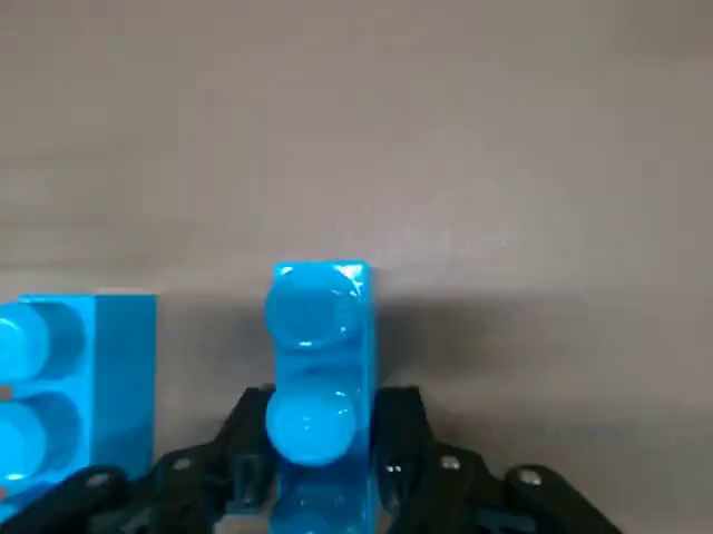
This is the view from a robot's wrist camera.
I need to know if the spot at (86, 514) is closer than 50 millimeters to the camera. Nope
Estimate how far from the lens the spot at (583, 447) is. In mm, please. 165 millimeters
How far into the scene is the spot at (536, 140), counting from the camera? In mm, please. 174 millimeters
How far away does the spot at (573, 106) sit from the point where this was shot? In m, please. 0.17 meters
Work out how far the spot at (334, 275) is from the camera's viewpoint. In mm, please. 129 millimeters
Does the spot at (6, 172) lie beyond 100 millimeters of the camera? Yep
